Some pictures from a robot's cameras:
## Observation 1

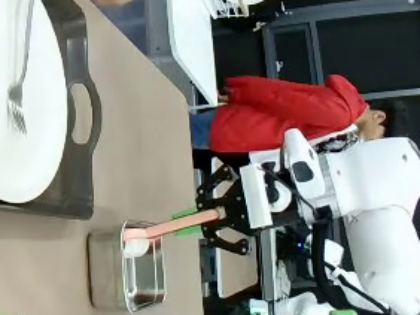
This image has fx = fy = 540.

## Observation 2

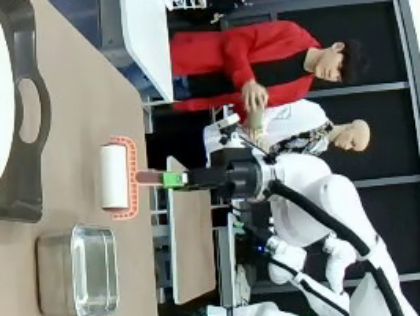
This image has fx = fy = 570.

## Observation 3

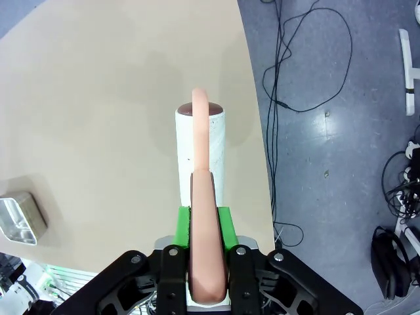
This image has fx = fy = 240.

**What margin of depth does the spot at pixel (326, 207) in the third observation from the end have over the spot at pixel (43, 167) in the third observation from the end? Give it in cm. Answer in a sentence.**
My estimate is 12.6 cm.

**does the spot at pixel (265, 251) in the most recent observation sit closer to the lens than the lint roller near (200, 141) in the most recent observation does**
No.

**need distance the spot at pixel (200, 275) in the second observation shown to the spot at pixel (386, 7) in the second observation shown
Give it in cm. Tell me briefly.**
Roughly 299.6 cm.

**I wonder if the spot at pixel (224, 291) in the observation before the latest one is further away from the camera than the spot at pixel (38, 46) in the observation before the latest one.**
Yes.

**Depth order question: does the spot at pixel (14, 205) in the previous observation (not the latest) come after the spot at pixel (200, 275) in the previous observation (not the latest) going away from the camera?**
No.

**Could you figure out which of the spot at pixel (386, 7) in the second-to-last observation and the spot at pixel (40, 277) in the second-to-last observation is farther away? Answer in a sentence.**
That would be the spot at pixel (386, 7) in the second-to-last observation.

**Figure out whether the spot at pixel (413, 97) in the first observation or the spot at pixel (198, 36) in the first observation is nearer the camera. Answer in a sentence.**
It looks like the spot at pixel (198, 36) in the first observation is nearer.

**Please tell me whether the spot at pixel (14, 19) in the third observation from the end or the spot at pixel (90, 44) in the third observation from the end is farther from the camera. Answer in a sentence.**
The spot at pixel (90, 44) in the third observation from the end lies farther out.

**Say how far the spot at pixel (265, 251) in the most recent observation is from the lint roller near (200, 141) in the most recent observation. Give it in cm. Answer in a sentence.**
I get 30.5 cm.

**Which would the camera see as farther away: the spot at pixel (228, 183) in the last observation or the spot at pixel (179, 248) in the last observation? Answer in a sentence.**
The spot at pixel (228, 183) in the last observation is deeper.

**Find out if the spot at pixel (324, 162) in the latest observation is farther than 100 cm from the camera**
Yes.

